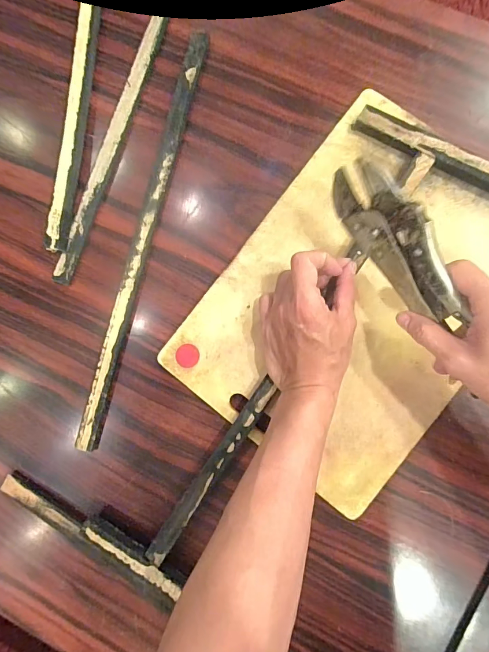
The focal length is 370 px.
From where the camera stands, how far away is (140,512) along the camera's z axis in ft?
1.257

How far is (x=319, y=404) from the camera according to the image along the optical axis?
0.970ft

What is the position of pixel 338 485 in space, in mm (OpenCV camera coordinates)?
(91, 154, 359)

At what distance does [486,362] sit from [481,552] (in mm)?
224

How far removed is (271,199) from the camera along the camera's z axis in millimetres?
387

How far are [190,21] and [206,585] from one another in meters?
0.518

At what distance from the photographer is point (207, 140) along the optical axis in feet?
1.302

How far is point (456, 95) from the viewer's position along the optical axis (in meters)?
0.380

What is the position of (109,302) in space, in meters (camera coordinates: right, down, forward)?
(-0.145, -0.026, 0.397)

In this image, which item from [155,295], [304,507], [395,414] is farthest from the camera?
[155,295]

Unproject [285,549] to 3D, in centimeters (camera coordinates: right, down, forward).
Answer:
(2.5, 13.6, 22.5)

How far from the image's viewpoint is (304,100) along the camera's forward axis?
392mm

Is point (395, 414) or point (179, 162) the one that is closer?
point (395, 414)

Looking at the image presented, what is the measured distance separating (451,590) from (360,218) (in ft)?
1.191

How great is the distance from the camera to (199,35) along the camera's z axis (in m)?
0.401

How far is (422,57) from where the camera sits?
38.5cm

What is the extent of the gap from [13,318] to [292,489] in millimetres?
350

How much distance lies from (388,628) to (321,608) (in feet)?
0.226

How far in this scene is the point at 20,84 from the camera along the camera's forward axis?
42.1 centimetres

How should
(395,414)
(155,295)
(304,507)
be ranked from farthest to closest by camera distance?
(155,295) → (395,414) → (304,507)

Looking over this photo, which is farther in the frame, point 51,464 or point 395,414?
point 51,464

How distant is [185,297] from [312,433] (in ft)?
0.646

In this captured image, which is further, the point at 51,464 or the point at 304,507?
the point at 51,464
